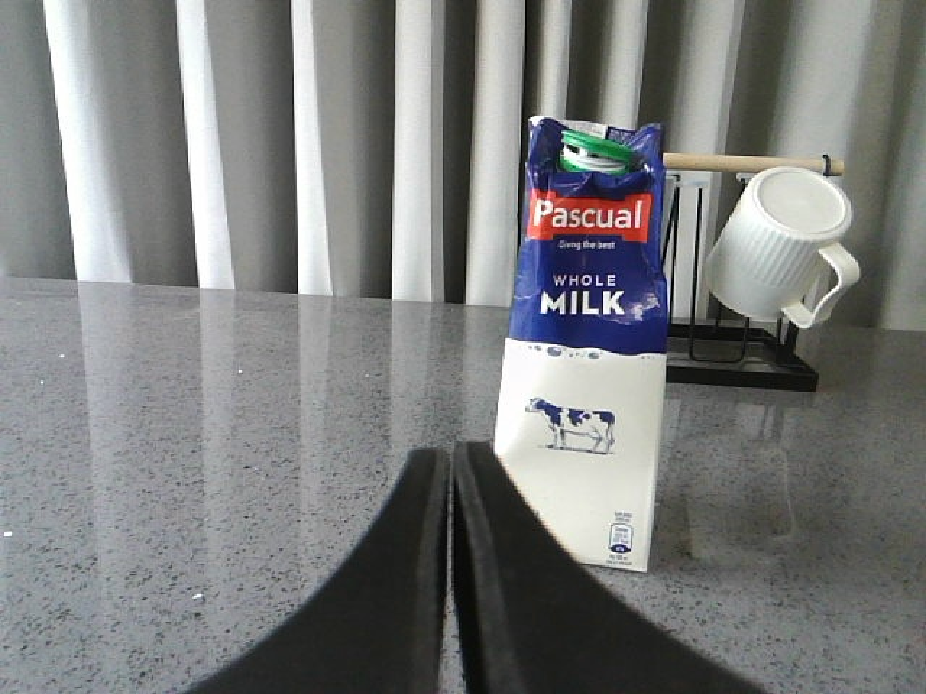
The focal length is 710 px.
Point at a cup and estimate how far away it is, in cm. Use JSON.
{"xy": [776, 246], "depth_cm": 51.4}
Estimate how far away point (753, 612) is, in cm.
30.4
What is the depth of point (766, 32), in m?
0.71
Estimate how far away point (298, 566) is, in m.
0.32
